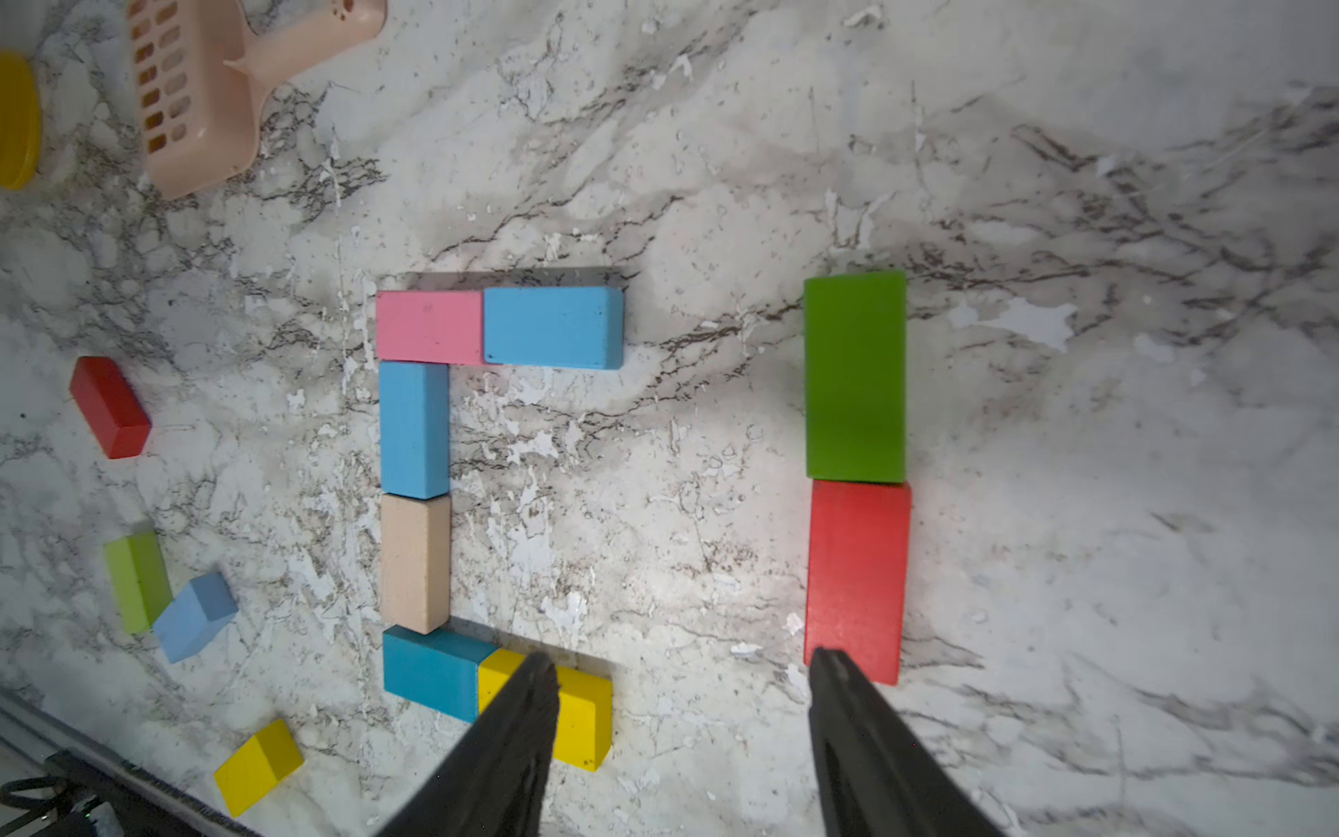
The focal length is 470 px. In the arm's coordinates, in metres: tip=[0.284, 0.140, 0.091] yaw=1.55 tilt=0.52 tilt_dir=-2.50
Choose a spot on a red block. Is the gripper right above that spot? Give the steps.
Red block: pixel (862, 513)
Going straight down, the gripper lands at: (752, 546)
Error right in the picture ~ 0.037 m
Error up in the picture ~ 0.019 m
Picture right, in the arm's axes = (cos(yaw), sin(yaw)) = (cos(1.55), sin(1.55)) = (0.021, 1.000)
Picture up, in the arm's axes = (-sin(yaw), cos(yaw)) = (-1.000, 0.021)
Move = error right * picture right + error up * picture up = 0.037 * (0.021, 1.000) + 0.019 * (-1.000, 0.021) = (-0.018, 0.037) m
Target = tip + move = (0.284, 0.140) + (-0.018, 0.037) = (0.266, 0.177) m
Length of the move = sqrt((-0.018)**2 + 0.037**2) = 0.041 m
Lined up (within 0.02 m)? 0.041 >= 0.02, so no
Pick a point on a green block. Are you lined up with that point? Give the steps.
Green block: pixel (853, 306)
Going straight down, the gripper lands at: (752, 546)
Error right in the picture ~ 0.032 m
Error up in the picture ~ 0.080 m
Picture right, in the arm's axes = (cos(yaw), sin(yaw)) = (cos(1.55), sin(1.55)) = (0.021, 1.000)
Picture up, in the arm's axes = (-sin(yaw), cos(yaw)) = (-1.000, 0.021)
Move = error right * picture right + error up * picture up = 0.032 * (0.021, 1.000) + 0.080 * (-1.000, 0.021) = (-0.079, 0.034) m
Target = tip + move = (0.284, 0.140) + (-0.079, 0.034) = (0.205, 0.174) m
Length of the move = sqrt((-0.079)**2 + 0.034**2) = 0.086 m
Lined up (within 0.02 m)? 0.086 >= 0.02, so no
